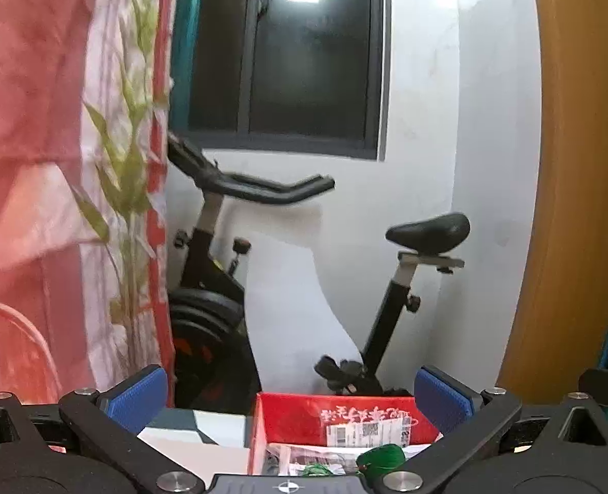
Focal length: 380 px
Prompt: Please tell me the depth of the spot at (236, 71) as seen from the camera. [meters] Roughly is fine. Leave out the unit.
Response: 1.40

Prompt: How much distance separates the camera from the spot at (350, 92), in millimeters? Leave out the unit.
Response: 1415

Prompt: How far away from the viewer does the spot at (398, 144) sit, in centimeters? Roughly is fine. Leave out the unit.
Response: 131

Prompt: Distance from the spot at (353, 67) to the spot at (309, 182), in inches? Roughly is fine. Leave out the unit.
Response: 31

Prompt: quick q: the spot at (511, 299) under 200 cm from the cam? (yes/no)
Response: Yes

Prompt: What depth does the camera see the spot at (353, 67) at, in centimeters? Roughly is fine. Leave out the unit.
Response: 140

